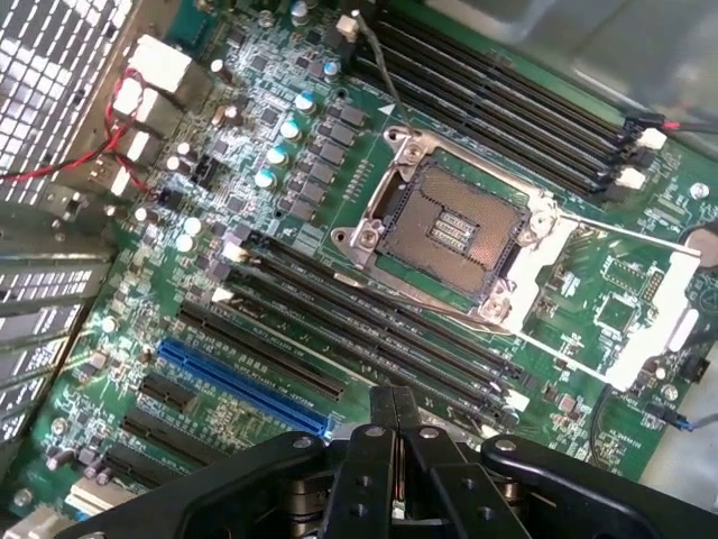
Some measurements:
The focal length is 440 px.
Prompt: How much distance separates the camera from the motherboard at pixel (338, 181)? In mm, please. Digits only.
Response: 214

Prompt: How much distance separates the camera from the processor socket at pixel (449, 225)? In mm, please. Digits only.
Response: 214

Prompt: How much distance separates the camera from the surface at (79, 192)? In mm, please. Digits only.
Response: 191

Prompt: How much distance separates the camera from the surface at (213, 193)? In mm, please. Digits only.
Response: 216

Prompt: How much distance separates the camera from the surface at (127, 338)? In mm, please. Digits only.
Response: 219

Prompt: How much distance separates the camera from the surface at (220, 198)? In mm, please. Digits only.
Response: 216

